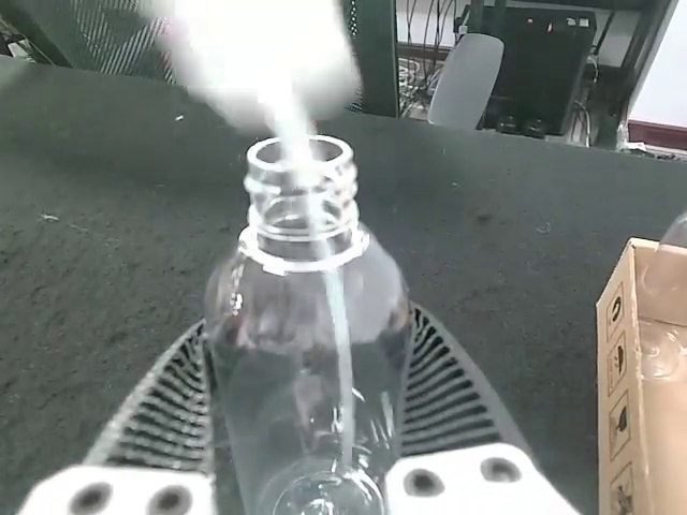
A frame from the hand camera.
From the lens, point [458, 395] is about 9.7 cm away.
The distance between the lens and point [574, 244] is 31.6 cm.
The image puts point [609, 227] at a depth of 32.7 cm.
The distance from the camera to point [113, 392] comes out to 24.8 cm.
